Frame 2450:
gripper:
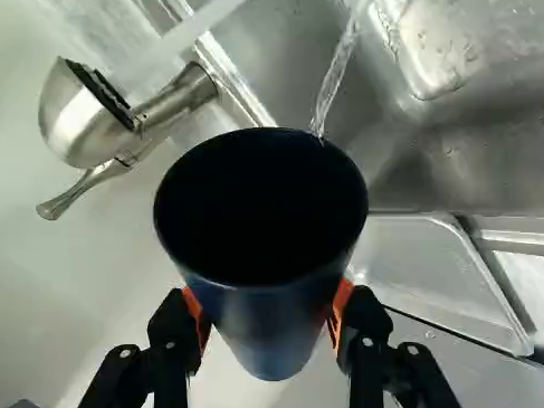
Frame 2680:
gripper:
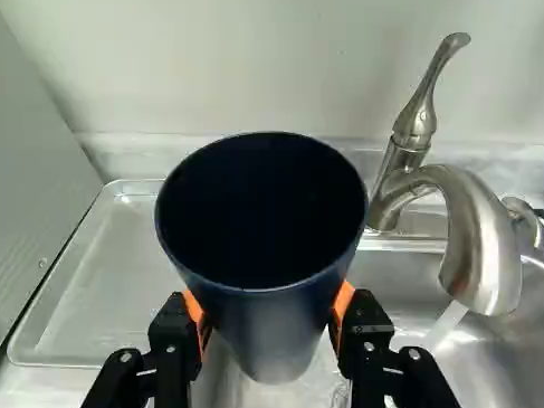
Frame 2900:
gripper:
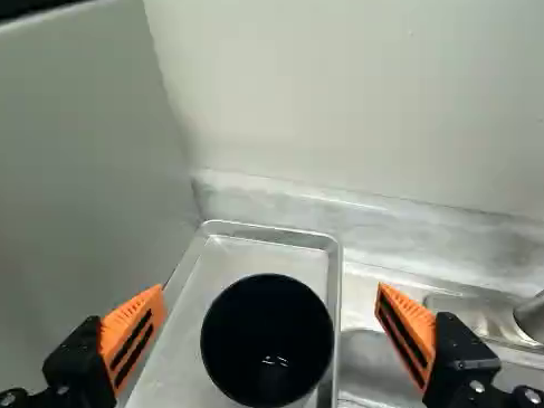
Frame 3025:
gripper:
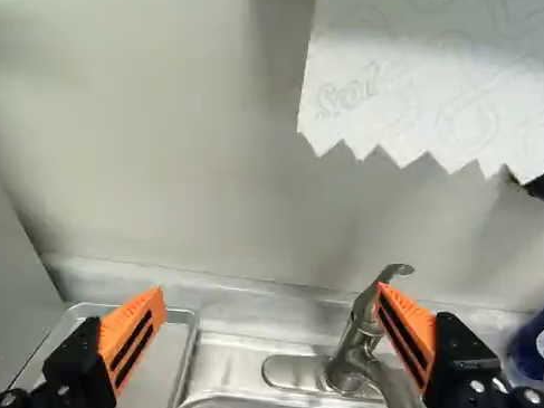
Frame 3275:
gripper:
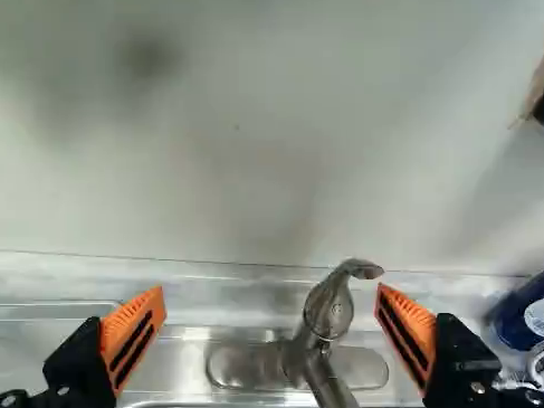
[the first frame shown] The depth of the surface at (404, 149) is 40.4 centimetres.
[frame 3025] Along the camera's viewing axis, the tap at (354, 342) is 34.5 centimetres out.
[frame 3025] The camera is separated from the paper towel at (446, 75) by 12.9 centimetres.
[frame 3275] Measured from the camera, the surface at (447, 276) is 39.9 centimetres away.
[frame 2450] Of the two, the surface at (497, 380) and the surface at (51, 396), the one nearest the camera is the surface at (497, 380).
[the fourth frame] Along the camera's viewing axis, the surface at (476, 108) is 13.3 centimetres out.
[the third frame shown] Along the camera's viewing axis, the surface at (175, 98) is 38.0 centimetres out.
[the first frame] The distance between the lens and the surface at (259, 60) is 36.4 centimetres.
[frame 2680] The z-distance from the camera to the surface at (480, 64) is 37.7 centimetres.
